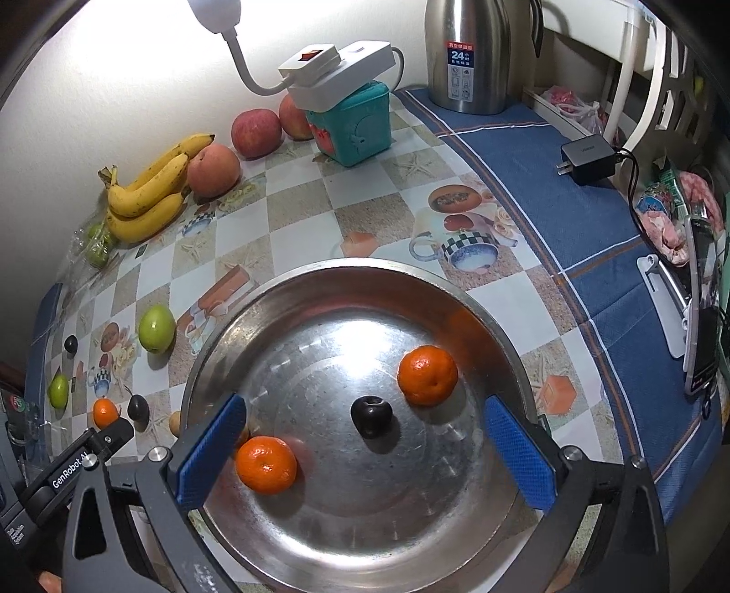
Of point (274, 200) and point (224, 356), which one is farther from the camera?
Point (274, 200).
Estimate the true distance between point (419, 247) and point (224, 356).
7.0 inches.
Find the depth of point (580, 225).
8.4 inches.
Point (131, 387) is how far from point (274, 200)?
10.5 inches.
Point (304, 398) is how far from the camera?
7.6 inches.
What distance is there between point (580, 225) and point (304, 398)?
12.0 inches.
